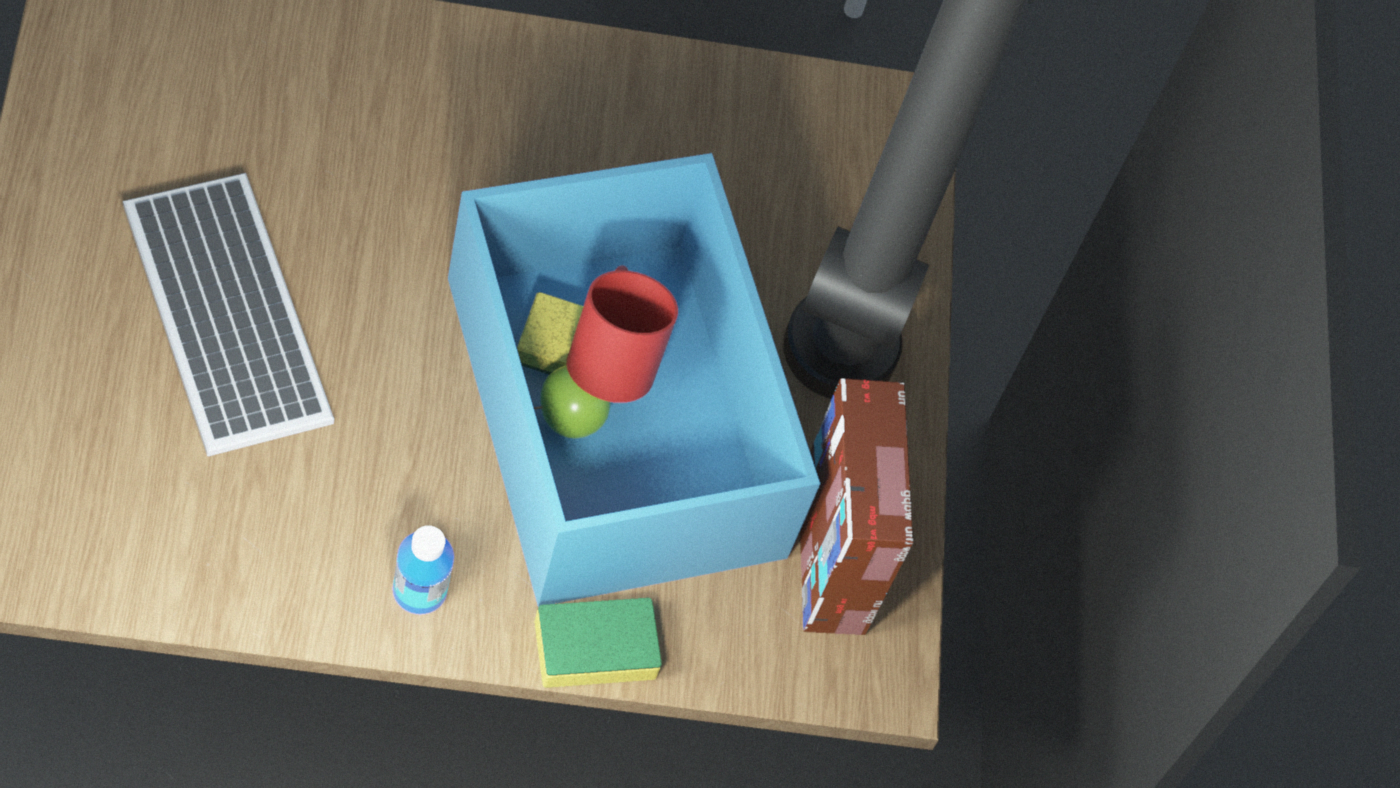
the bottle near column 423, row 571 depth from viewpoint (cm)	278
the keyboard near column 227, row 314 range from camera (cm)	296
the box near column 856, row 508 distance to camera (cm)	274
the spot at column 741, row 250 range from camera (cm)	291
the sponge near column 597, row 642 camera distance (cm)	283
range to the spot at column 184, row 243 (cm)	299
